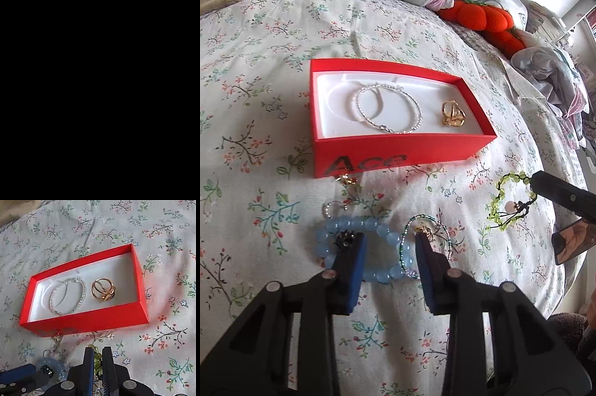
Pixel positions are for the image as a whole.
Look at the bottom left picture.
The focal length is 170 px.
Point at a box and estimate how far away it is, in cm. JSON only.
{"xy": [86, 319], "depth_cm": 20.3}
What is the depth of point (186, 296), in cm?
20.0
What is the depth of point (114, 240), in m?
0.303
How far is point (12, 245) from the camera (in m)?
0.537
